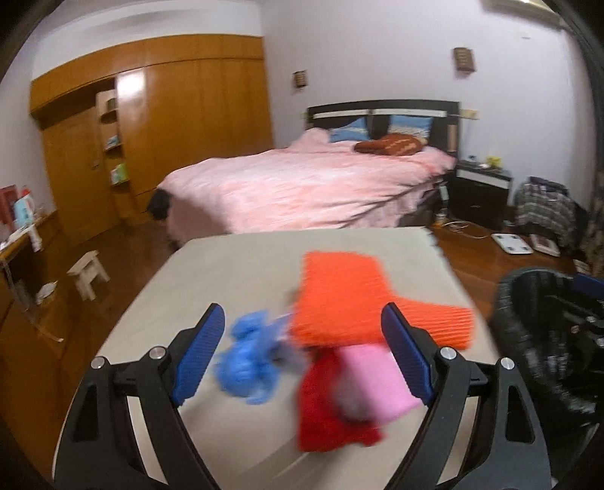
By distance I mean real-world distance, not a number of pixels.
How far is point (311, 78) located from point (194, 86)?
1618 millimetres

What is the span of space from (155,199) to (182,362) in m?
1.896

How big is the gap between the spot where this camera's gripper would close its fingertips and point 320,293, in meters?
0.103

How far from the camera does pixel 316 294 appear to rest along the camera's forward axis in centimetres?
23.0

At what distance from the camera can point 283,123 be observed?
3.284 metres

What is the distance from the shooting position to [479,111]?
53.89 inches

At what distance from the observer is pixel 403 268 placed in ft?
1.220

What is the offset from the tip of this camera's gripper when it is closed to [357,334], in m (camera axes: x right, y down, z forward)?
(0.045, 0.037, 0.049)

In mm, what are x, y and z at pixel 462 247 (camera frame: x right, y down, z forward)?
(1070, -4, 1306)

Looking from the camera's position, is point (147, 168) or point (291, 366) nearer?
point (291, 366)

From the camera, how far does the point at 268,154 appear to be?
2011mm

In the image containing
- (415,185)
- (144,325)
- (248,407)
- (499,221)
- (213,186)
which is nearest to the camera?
(248,407)

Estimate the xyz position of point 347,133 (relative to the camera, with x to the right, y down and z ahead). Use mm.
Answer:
(466, -1207, 2220)

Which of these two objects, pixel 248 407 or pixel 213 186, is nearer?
pixel 248 407

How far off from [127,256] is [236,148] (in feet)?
7.401

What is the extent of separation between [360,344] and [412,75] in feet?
8.464

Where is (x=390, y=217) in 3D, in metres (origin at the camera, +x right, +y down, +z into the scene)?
(0.419, -0.147, 1.063)

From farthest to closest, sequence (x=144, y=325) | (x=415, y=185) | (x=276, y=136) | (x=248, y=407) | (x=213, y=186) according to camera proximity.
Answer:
1. (x=276, y=136)
2. (x=415, y=185)
3. (x=213, y=186)
4. (x=144, y=325)
5. (x=248, y=407)

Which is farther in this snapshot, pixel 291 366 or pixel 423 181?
pixel 423 181

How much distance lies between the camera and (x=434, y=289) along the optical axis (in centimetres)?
31.5

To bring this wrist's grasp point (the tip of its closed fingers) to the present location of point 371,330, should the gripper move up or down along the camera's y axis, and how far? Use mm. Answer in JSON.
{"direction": "down", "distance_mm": 35}

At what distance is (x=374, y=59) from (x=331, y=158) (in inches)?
64.95

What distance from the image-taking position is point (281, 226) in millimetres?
656

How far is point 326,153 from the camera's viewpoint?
1.670m

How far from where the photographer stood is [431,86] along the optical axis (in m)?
1.596

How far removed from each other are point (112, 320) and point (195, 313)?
125.2 centimetres

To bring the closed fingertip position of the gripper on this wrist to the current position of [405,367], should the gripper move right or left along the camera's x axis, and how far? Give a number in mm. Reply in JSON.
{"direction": "right", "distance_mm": 40}
